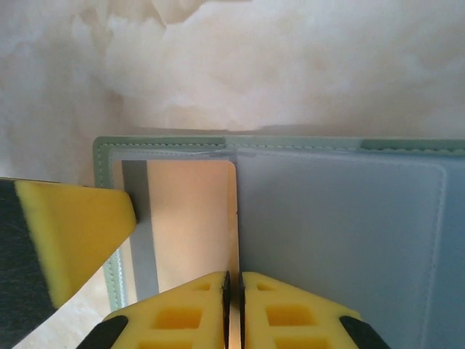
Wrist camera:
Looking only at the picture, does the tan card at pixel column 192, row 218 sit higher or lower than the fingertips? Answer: In the picture, the tan card at pixel column 192, row 218 appears higher than the fingertips.
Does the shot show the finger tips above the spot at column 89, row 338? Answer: Yes.
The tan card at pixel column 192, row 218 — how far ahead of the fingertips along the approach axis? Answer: It's 1.6 centimeters.
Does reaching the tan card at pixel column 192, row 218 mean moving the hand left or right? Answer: Left, that's it.
